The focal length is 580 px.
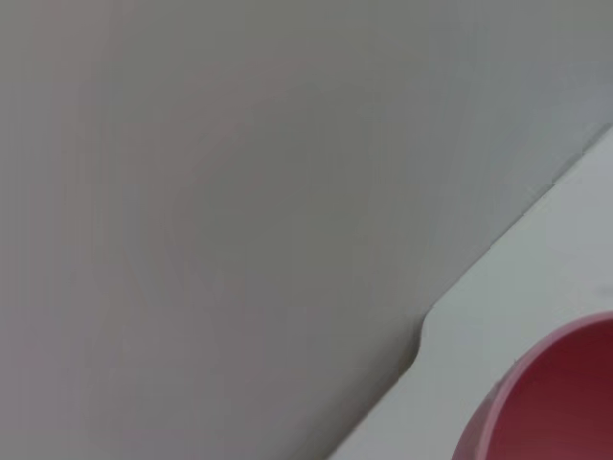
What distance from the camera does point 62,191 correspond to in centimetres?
26.4

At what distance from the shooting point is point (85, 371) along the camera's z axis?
0.987ft

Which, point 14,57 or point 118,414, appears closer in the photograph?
point 14,57

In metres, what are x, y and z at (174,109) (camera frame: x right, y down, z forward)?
(-0.061, -0.060, 0.287)

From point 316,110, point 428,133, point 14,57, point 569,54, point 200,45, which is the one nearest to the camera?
point 14,57

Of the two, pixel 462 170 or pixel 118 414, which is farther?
pixel 462 170

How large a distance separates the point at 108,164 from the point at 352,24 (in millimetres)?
173

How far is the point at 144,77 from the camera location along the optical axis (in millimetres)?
270

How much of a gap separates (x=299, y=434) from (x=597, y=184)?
375 mm

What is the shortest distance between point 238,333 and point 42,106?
7.08 inches

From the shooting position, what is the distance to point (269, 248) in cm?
36.3

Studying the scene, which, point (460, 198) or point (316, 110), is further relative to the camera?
point (460, 198)

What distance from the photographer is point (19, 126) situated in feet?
0.791

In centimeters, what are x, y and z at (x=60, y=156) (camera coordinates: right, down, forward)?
(-10.5, -3.3, 25.8)

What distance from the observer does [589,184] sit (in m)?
0.576

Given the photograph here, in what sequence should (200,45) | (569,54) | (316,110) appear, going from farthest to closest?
1. (569,54)
2. (316,110)
3. (200,45)

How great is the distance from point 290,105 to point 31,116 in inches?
5.72

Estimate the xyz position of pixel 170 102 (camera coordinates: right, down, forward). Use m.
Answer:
(-0.063, -0.063, 0.284)

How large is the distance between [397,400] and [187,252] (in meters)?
0.218

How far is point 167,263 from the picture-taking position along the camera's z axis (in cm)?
31.5

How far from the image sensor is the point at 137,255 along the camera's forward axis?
302 millimetres

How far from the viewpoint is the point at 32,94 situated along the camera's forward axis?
0.240 meters

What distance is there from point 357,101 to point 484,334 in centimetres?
22.0
